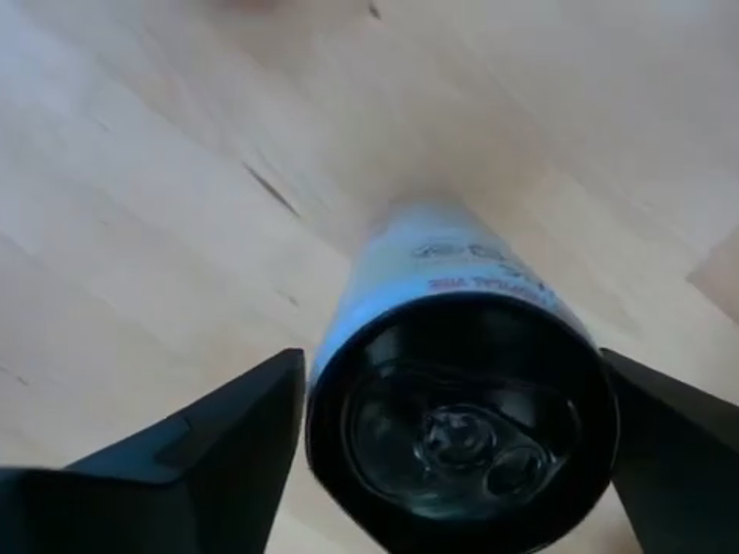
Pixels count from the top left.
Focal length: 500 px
is the white canned beverage at (433, 271) more distant from the lens than the spot at pixel (681, 471)
Answer yes or no. Answer: yes
the depth at the spot at pixel (51, 120)? Roughly is fine. Spell it out. Answer: twenty-three centimetres
Tell me if the spot at pixel (656, 430) is nearer to the camera than 17 centimetres. Answer yes or no. Answer: yes
The spot at pixel (396, 205) and the spot at pixel (471, 500): which of them is farther from the lens? Answer: the spot at pixel (396, 205)
